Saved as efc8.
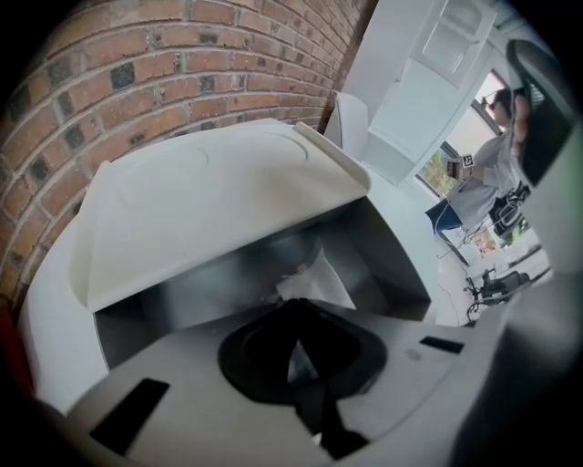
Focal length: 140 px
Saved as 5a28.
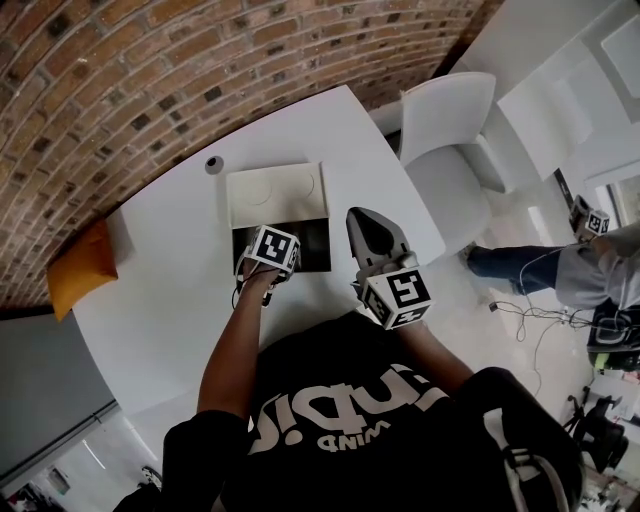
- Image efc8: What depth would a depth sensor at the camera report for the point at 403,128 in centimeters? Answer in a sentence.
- It's 101.0 cm away.
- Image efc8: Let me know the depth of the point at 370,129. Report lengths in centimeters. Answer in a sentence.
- It's 63.5 cm away.
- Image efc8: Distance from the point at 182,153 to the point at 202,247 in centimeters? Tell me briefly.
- approx 10.1 cm
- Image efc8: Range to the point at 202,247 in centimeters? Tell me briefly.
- Looks like 6.6 cm.
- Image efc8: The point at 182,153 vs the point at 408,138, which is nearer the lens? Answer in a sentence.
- The point at 182,153 is in front.
